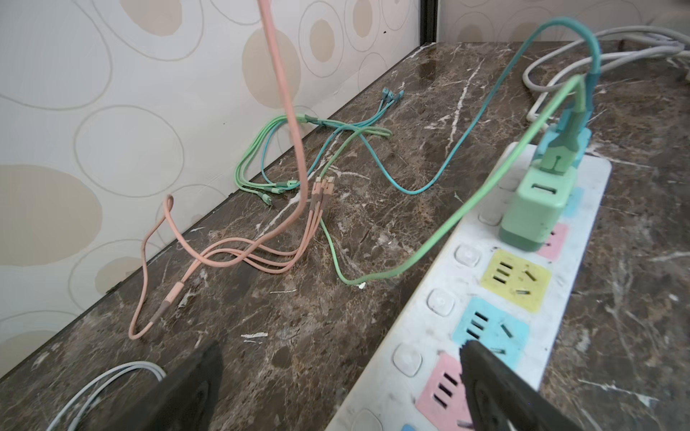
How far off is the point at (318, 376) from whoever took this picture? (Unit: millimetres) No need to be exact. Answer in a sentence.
The scene depth at the point at (318, 376) is 181 millimeters.
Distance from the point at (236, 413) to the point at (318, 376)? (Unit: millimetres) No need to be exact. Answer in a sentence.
A string stretched from the point at (318, 376) to the point at (236, 413) would measure 66 millimeters.
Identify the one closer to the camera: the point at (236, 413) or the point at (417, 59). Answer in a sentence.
The point at (236, 413) and the point at (417, 59) differ in depth, and the closer of them is the point at (236, 413).
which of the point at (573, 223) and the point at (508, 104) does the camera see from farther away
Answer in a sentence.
Given the point at (573, 223) and the point at (508, 104), the farther one from the lens is the point at (508, 104).
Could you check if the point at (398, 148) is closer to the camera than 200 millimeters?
no
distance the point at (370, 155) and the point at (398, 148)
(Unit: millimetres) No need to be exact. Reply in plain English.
Straight-line distance, the point at (370, 155) to the point at (398, 148): 39 millimeters.
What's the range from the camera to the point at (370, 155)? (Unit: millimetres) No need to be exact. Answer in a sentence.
The photo places the point at (370, 155) at a depth of 339 millimeters.
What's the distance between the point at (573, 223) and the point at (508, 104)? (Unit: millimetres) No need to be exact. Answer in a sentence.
As the crow flies, the point at (573, 223) to the point at (508, 104) is 228 millimeters.
